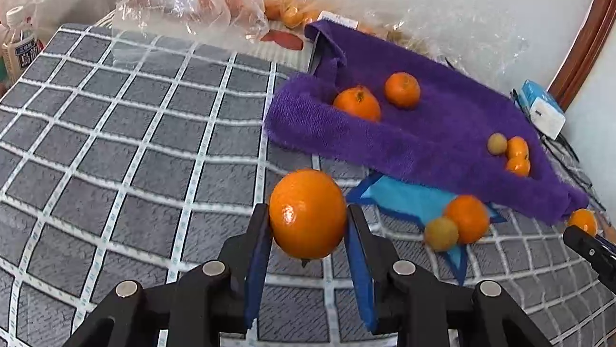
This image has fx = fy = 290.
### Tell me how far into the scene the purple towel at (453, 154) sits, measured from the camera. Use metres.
around 0.219 metres

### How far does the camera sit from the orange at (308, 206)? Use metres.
around 0.102 metres

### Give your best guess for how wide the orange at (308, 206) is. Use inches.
around 1.1 inches

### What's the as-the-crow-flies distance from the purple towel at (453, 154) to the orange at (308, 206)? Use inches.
around 6.6 inches

